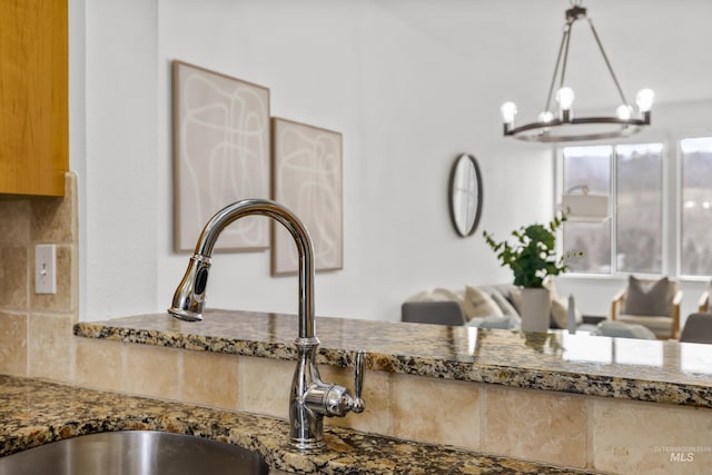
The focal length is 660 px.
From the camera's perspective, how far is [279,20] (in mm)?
3404

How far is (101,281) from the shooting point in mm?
1540

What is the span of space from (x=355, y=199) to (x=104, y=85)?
102 inches

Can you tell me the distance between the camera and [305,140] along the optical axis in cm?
353

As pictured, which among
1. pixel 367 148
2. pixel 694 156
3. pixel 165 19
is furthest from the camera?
pixel 694 156

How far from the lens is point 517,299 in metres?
5.61

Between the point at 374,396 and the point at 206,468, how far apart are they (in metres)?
0.33

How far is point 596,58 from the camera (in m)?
5.49

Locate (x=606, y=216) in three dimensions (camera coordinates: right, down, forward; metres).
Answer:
(1.90, -0.16, 5.02)

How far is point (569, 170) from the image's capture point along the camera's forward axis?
782 cm

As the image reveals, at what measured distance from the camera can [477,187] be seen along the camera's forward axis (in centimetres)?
582

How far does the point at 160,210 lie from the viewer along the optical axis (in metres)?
2.69

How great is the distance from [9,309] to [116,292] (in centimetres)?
30

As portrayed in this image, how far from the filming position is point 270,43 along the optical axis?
333cm

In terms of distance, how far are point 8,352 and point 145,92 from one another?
0.72 m

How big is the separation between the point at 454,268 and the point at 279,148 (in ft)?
8.34

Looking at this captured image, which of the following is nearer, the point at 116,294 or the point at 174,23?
the point at 116,294

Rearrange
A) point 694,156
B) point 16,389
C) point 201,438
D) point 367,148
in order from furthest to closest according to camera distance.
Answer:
point 694,156 > point 367,148 > point 16,389 > point 201,438

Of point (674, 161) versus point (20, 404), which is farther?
point (674, 161)

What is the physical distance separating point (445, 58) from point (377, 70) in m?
1.25

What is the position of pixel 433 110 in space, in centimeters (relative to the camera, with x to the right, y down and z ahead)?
(60, -98, 514)

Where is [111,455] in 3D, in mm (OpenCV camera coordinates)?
(-457, 408, 1242)

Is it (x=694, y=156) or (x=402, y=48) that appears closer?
(x=402, y=48)
